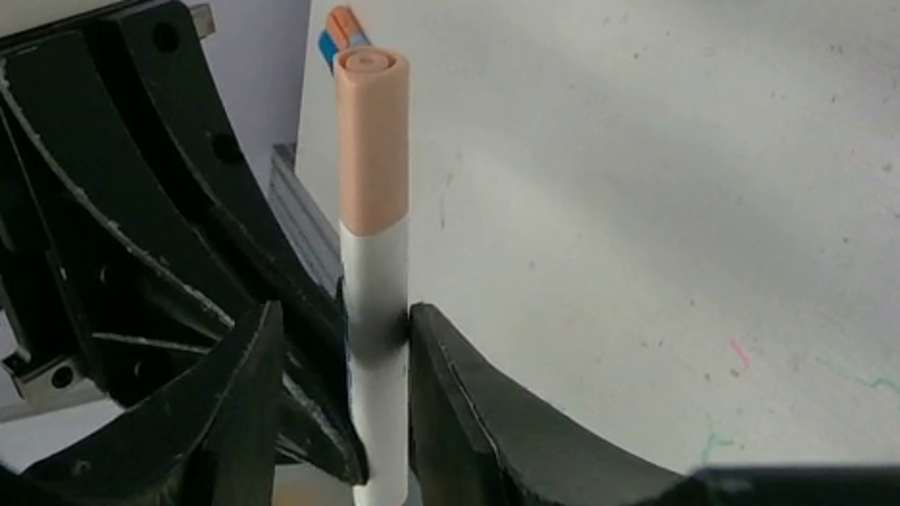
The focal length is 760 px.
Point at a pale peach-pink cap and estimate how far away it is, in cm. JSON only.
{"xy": [372, 75], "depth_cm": 11.1}
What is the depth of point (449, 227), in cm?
51.9
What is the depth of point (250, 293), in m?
0.177
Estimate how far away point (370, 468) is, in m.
0.163
